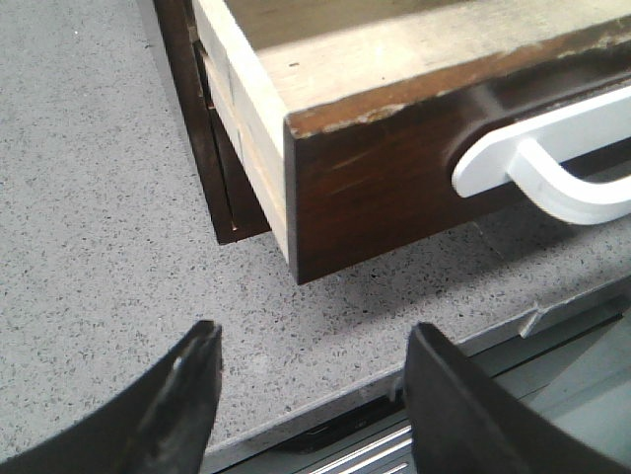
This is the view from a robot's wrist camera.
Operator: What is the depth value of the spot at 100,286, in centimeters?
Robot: ~31.1 cm
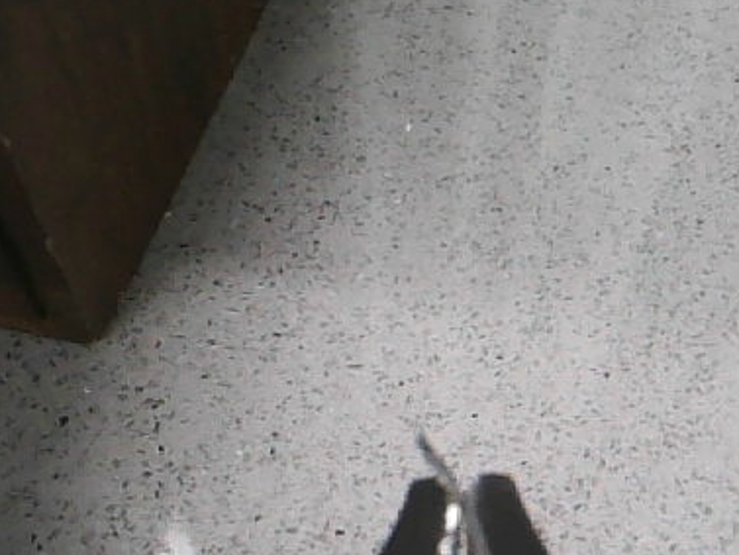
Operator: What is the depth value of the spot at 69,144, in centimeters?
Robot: ~26.5 cm
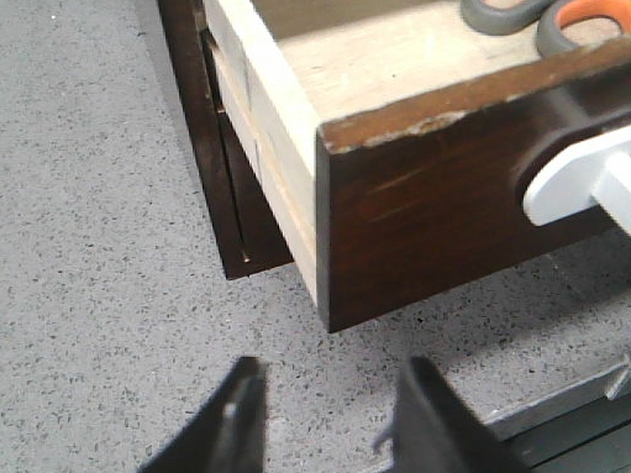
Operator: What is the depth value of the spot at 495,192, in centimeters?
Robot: ~15.5 cm
